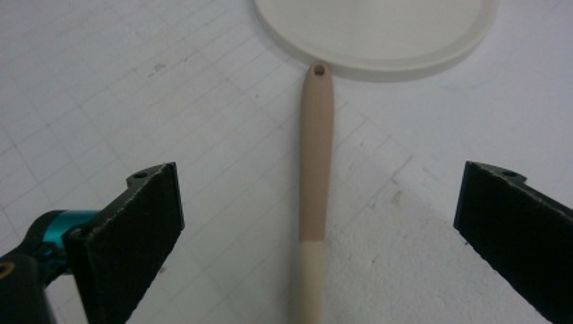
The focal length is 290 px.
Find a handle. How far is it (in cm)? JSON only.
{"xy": [318, 177], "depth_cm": 17.5}
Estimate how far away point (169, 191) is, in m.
0.086
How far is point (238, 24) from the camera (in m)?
0.242
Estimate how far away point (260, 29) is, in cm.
24.0
